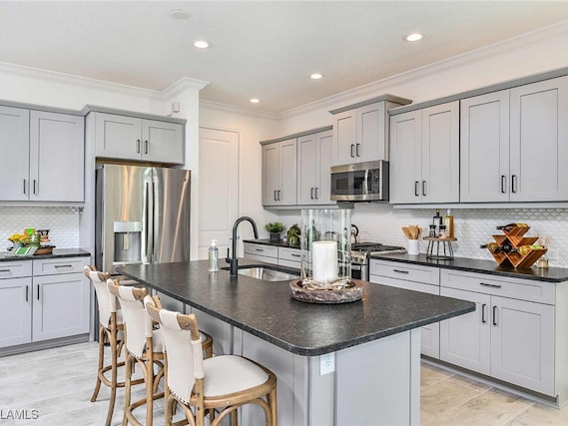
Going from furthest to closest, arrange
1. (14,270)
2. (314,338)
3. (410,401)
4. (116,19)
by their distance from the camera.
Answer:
1. (14,270)
2. (116,19)
3. (410,401)
4. (314,338)

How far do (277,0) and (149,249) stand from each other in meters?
2.72

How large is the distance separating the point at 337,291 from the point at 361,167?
8.64 ft

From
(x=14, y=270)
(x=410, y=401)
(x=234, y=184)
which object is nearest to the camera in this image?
(x=410, y=401)

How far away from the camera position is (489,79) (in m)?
3.72

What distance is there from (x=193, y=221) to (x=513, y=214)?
3273 millimetres

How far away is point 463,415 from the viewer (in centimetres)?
269

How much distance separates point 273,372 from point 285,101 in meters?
4.31

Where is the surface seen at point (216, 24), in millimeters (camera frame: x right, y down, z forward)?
(-535, -1487, 3272)

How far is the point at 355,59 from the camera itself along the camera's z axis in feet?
13.1

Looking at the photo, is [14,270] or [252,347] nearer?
[252,347]

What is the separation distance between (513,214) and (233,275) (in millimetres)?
2465

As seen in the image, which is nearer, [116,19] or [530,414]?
[530,414]

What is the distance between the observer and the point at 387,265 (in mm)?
3822

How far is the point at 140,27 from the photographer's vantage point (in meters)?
3.32

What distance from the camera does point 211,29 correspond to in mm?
3360

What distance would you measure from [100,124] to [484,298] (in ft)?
12.9

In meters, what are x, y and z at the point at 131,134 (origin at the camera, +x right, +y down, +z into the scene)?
(-1.65, -0.85, 4.50)

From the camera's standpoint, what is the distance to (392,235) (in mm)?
4558

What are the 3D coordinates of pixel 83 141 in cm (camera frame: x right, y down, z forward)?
(-212, -76, 441)

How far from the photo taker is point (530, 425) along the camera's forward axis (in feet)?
8.37

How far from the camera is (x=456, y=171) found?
11.8ft

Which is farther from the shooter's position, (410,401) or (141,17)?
(141,17)
